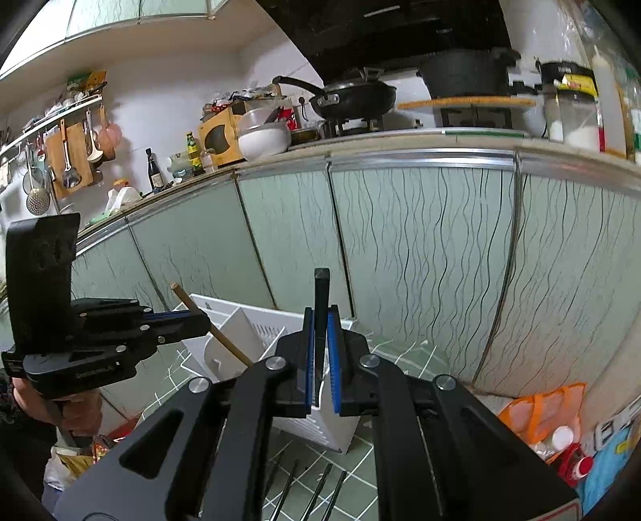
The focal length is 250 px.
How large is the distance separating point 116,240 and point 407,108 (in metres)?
0.950

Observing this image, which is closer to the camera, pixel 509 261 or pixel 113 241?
pixel 509 261

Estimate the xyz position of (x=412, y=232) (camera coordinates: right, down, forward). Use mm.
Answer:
(214, -53, 529)

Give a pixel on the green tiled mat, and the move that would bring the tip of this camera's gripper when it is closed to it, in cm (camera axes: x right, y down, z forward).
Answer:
(401,353), offset (13.8, 12.7, 24.7)

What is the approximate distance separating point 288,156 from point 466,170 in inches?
18.83

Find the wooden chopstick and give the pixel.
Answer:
(228, 345)

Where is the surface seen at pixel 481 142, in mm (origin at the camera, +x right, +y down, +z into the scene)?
(296, -207, 340)

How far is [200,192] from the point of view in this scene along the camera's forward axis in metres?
0.784

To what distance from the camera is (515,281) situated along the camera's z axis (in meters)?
0.386

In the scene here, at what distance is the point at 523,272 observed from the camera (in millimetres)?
367

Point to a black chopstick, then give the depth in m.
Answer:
[321,297], 0.110 m

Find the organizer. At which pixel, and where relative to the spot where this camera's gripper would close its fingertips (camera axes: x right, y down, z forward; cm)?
(236, 325), offset (-9.4, 4.2, 13.4)

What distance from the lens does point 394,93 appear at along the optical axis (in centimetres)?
68.3

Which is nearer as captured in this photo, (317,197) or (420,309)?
(420,309)

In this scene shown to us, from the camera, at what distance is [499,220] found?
1.241 feet

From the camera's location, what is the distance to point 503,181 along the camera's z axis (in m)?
0.341

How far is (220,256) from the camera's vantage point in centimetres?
89.4

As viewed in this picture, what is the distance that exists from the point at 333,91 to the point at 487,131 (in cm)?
47.5

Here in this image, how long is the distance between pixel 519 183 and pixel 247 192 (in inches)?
33.12

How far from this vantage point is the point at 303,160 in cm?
63.4

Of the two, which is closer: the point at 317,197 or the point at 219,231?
the point at 317,197
